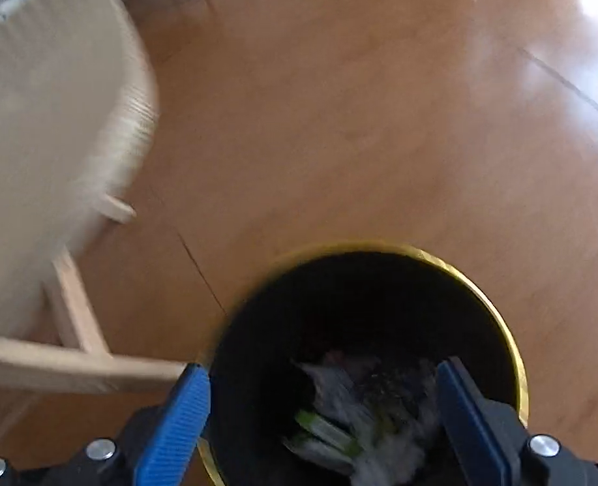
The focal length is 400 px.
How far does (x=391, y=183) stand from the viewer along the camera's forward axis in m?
0.621

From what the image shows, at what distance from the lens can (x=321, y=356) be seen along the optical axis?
1.452 ft

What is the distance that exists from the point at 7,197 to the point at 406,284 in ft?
0.967

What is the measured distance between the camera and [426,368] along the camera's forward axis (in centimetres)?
42.6

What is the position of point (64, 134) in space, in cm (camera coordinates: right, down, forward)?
(-11.3, -5.3, 16.4)

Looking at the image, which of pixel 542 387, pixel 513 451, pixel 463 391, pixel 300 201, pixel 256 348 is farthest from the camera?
pixel 300 201

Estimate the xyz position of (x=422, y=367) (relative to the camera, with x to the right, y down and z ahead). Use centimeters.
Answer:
(14.1, 14.2, 42.7)

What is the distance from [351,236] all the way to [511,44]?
1.953ft

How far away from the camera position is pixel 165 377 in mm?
427

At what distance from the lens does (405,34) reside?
0.787 m

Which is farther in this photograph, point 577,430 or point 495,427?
point 577,430

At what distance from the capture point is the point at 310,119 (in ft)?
2.368

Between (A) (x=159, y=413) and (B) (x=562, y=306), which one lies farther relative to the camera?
(B) (x=562, y=306)

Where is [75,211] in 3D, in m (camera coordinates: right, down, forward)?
(-0.094, -0.014, 0.149)

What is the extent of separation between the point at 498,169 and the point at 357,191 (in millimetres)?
238

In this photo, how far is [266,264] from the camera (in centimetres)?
60.7

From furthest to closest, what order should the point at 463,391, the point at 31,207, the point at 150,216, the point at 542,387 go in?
the point at 150,216
the point at 542,387
the point at 31,207
the point at 463,391

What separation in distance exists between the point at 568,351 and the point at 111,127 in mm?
568

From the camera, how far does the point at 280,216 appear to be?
2.098 ft

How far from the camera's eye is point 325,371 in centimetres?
43.1

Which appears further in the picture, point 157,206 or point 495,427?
point 157,206

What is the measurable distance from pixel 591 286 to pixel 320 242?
0.422 metres

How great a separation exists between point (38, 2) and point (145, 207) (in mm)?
450
